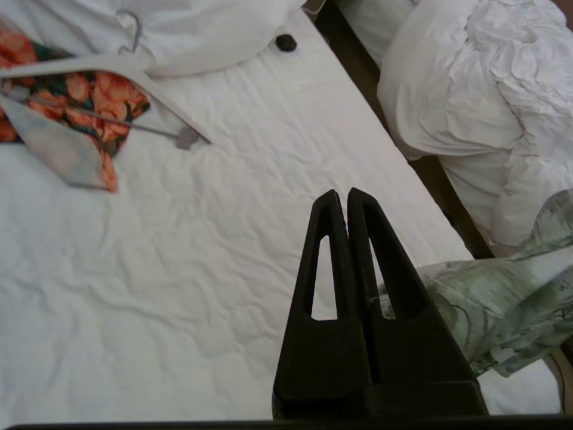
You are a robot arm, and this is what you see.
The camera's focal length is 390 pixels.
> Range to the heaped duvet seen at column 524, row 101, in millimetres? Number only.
1180
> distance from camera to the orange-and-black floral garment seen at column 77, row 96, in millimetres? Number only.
813
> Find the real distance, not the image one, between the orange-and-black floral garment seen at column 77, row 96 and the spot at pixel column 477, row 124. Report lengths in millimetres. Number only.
1170
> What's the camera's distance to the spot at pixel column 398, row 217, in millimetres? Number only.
907
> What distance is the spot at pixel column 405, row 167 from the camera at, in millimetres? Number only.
1017
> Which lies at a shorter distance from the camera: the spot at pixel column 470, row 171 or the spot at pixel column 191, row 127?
spot at pixel column 191, row 127
